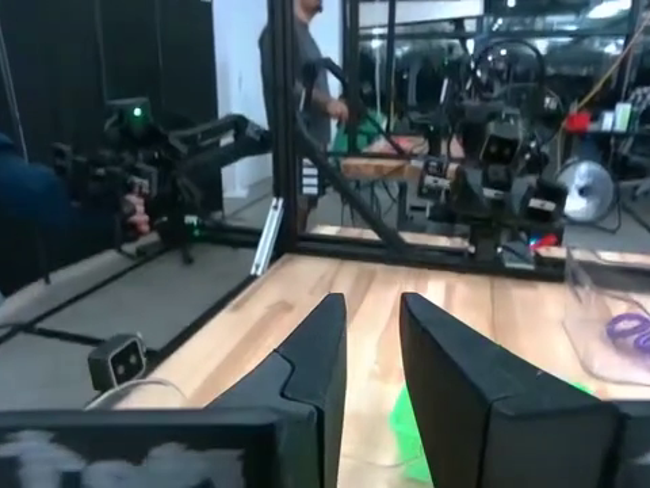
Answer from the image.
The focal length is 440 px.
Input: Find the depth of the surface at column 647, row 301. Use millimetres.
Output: Its depth is about 644 millimetres.
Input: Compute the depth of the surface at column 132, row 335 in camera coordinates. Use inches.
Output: 18.6 inches from the camera.
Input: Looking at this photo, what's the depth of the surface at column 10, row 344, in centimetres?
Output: Close to 210.1 centimetres.
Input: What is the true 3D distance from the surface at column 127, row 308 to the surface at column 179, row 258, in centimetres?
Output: About 74.5 centimetres.
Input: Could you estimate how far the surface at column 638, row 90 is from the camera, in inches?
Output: Roughly 147.8 inches.
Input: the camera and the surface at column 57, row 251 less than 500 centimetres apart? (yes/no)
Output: Yes
